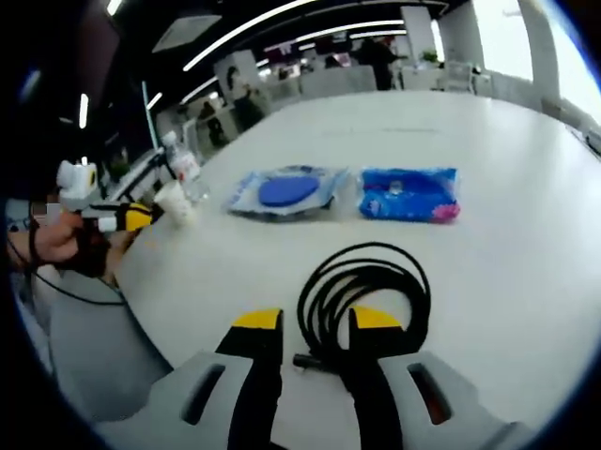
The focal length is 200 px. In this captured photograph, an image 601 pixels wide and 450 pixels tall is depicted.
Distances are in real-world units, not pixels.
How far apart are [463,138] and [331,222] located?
1.197 ft

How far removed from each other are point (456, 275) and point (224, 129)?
4495 millimetres

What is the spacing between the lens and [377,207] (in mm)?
227

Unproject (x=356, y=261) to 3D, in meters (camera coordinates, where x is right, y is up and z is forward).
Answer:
(0.046, -0.039, 0.186)

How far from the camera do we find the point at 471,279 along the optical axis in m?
0.136

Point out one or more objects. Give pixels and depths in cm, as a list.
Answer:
- bag [286,189]: 30.9 cm

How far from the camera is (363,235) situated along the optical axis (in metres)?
0.217

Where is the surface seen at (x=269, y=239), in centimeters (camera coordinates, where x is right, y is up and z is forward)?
(-5.2, -2.5, 25.7)

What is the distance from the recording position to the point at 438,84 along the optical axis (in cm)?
199.0

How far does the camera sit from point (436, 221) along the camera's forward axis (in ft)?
0.649

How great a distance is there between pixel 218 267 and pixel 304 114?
2.264 feet

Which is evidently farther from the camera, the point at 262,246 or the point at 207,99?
the point at 207,99

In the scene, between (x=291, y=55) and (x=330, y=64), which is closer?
(x=330, y=64)

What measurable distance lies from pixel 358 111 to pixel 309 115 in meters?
0.198

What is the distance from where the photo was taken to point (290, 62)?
8.820 feet

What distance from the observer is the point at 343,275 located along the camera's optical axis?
0.184 m

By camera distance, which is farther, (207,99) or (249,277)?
(207,99)

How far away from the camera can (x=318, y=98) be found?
3.128 feet
